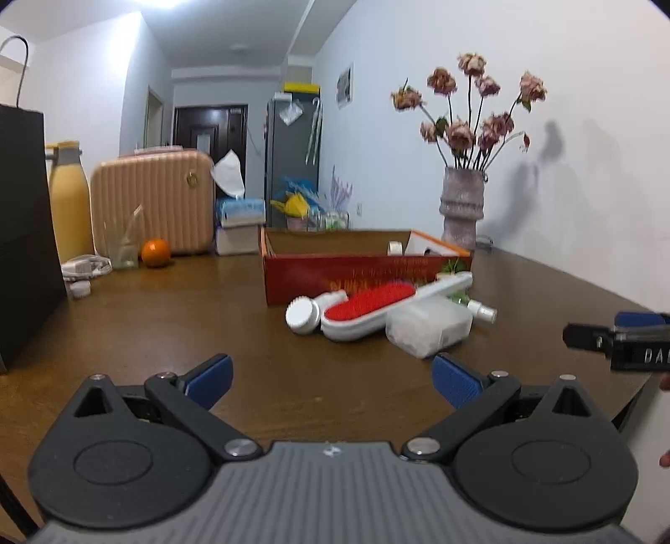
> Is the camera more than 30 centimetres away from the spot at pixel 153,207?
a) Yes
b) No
a
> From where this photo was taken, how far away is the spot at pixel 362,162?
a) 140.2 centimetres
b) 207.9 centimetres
b
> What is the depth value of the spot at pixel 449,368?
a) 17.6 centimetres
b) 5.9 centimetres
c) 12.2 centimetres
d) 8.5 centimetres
c
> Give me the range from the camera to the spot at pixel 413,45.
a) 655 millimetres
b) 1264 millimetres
b
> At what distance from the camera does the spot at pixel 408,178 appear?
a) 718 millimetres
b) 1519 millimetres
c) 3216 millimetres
b
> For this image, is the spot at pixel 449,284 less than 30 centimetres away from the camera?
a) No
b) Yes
a
